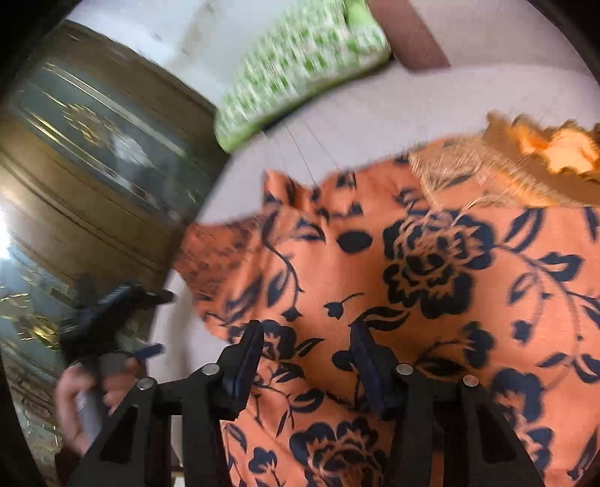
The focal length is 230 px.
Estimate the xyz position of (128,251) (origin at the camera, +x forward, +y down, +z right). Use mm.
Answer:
(708, -50, -682)

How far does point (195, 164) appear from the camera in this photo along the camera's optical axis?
0.846m

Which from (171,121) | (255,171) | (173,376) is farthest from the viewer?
(171,121)

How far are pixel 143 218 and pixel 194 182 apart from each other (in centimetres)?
26.8

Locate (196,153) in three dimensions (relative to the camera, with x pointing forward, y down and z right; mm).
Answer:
(838, -480, -461)

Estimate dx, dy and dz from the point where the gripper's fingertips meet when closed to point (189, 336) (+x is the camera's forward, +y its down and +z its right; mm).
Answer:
(171, 72, -170)

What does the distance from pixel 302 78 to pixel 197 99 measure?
779 millimetres

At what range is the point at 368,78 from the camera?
31.2cm

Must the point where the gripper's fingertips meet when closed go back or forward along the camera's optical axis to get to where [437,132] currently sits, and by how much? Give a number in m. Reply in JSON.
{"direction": "forward", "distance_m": 0.040}

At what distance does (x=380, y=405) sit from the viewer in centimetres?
6.1

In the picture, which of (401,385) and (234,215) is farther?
(234,215)

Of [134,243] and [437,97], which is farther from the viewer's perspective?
[134,243]

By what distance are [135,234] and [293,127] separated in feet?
2.407

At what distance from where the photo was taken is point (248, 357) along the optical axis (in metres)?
0.084

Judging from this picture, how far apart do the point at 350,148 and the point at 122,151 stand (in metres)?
0.913

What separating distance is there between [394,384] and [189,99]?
116.6 cm

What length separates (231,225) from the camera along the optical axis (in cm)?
35.8

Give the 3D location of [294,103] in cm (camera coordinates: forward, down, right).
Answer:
(37.2, -31.4, -1.7)

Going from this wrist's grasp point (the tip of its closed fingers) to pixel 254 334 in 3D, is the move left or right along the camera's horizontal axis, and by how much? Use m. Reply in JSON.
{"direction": "left", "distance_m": 0.023}

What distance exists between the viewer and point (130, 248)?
0.713 metres

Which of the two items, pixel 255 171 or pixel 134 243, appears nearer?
pixel 255 171

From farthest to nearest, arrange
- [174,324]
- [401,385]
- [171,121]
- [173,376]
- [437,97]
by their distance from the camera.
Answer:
1. [171,121]
2. [174,324]
3. [173,376]
4. [437,97]
5. [401,385]

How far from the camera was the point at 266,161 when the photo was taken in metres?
0.401

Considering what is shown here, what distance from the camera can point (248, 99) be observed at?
395mm

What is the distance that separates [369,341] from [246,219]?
0.280 m

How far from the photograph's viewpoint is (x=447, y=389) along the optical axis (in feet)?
0.198

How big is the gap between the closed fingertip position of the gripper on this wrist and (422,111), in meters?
0.263
